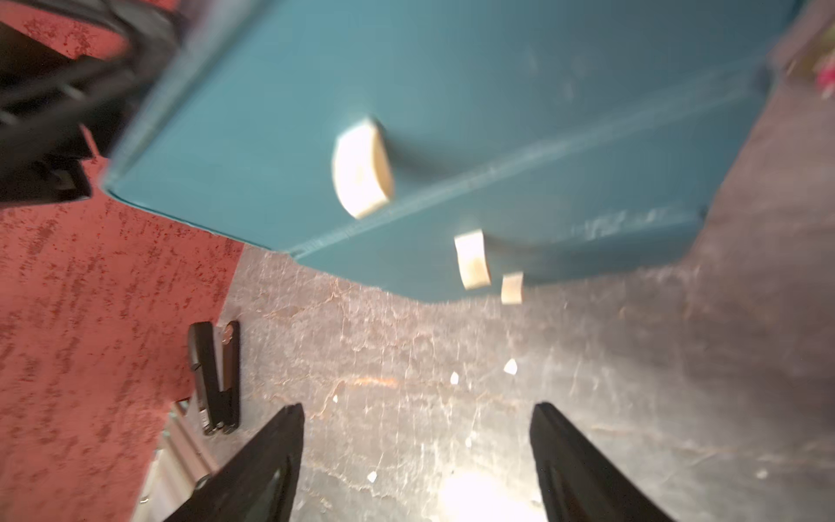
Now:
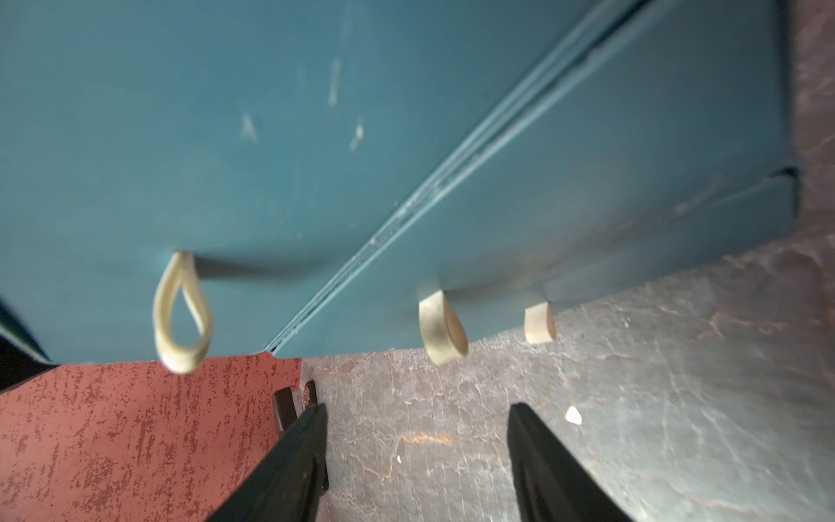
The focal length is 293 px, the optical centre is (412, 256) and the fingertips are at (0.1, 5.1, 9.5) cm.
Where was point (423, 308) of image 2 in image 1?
[460, 243]
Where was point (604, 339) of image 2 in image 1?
[547, 314]
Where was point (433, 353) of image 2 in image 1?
[466, 278]
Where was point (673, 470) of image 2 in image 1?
[573, 406]
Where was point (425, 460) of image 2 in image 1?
[365, 400]
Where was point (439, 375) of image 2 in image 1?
[396, 328]
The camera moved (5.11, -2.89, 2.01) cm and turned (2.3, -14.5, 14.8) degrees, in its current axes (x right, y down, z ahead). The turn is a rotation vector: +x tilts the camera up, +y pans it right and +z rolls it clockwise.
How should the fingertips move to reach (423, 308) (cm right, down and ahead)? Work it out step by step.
Match in image 1: (460, 243)
Lens distortion: small
With the camera's turn undone = (460, 243) rotated by (-2.3, 14.5, -14.8) degrees = (536, 231)
Disparity in x = 536 - 423 = 113 px
Pixels from centre = 536 - 412 = 124 px
Depth = (focal length * move right - pixels from centre * move ahead) / disparity = (293 * 5.11 - 124 * 2.01) / 113 = (1497.23 - 249.24) / 113 = 1247.99 / 113 = 11.0 cm
Right of the camera: about 0.4 cm
Down from the camera: about 1.8 cm
From the fingertips = (right, down, depth) - fingertips = (0.4, 1.8, 11.0) - (0.1, 5.1, 9.5) = (0.3, -3.3, 1.5) cm
Would closing now pinch that exact spot? no
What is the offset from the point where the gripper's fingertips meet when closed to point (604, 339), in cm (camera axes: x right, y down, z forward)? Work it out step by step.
Match in image 1: (547, 314)
Lens distortion: small
With the camera's turn undone = (547, 314) rotated by (-2.3, 14.5, -14.8) degrees = (667, 284)
Disparity in x = 667 - 604 = 63 px
Pixels from centre = 667 - 412 = 255 px
Depth = (focal length * move right - pixels from centre * move ahead) / disparity = (293 * 5.11 - 255 * 2.01) / 63 = (1497.23 - 512.55) / 63 = 984.68 / 63 = 15.6 cm
Right of the camera: about 10.2 cm
Down from the camera: about 4.1 cm
From the fingertips = (right, down, depth) - fingertips = (10.2, 4.1, 15.6) - (0.1, 5.1, 9.5) = (10.1, -1.0, 6.1) cm
Would closing now pinch that exact spot? no
